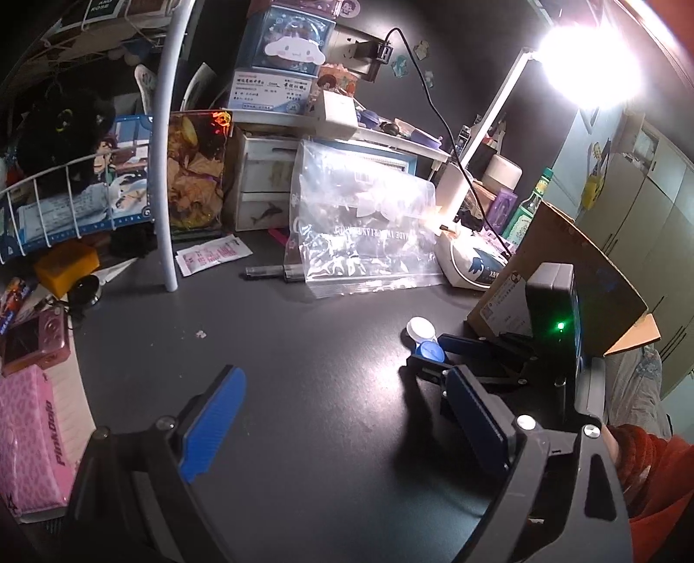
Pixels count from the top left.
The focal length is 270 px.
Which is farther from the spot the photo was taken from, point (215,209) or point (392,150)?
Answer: point (392,150)
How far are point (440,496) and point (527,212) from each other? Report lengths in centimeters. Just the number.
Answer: 56.9
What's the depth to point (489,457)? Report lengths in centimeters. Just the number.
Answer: 6.8
